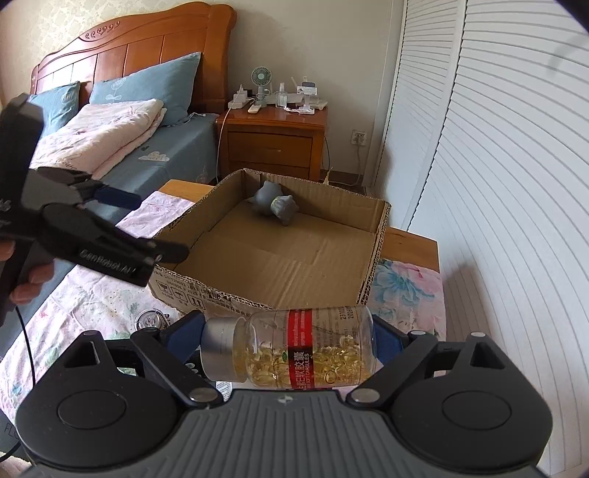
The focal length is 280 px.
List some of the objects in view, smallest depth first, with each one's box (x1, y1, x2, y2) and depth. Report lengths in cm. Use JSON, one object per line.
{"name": "cardboard box", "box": [149, 169, 390, 317], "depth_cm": 36.7}
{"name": "gray plush toy", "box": [247, 181, 299, 226], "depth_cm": 41.4}
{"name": "pink quilt", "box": [30, 99, 166, 179], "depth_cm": 74.9}
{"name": "blue pillow", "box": [90, 52, 201, 126], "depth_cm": 99.3}
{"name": "small desk fan", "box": [251, 67, 272, 107], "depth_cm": 110.3}
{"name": "wooden nightstand", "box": [219, 106, 327, 181], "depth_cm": 110.6}
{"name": "clear spray bottle", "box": [276, 82, 288, 108], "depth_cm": 114.9}

